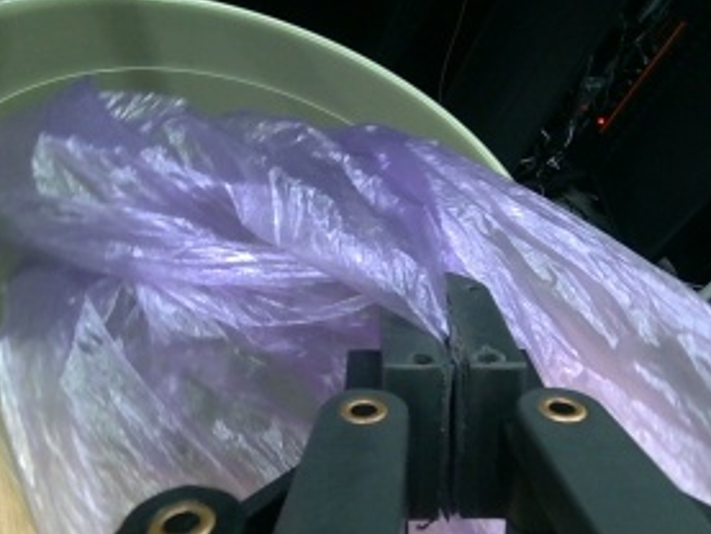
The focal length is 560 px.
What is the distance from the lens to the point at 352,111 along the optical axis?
278 millimetres

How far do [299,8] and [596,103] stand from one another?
1.08 meters

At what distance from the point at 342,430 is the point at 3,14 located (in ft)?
0.65

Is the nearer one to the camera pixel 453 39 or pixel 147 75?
pixel 147 75

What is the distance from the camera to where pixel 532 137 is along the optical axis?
1641 mm

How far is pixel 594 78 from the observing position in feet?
5.92

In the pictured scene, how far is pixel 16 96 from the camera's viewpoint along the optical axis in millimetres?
205

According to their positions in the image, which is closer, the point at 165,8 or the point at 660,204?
the point at 165,8

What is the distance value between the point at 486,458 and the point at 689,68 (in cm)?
202.0

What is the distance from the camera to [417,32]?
5.333 feet

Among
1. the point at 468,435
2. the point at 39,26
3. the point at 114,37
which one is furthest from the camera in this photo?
the point at 114,37

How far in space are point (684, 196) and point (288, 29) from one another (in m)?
1.66

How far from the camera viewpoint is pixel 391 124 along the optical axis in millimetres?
270

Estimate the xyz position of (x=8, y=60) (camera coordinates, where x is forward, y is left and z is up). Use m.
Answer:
(0.197, 0.118, 0.071)

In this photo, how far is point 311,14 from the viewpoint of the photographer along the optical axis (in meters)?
1.55

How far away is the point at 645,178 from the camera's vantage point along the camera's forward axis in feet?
5.82

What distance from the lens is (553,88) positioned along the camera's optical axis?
1.53 meters

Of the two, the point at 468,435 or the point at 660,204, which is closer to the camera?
the point at 468,435

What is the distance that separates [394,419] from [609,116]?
7.083ft

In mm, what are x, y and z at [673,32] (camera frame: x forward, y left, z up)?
(1767, -1036, 764)

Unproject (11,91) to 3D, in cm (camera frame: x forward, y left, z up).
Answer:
(20.3, 12.1, 6.2)

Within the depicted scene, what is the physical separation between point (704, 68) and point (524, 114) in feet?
1.89

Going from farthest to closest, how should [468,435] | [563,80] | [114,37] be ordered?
[563,80], [114,37], [468,435]
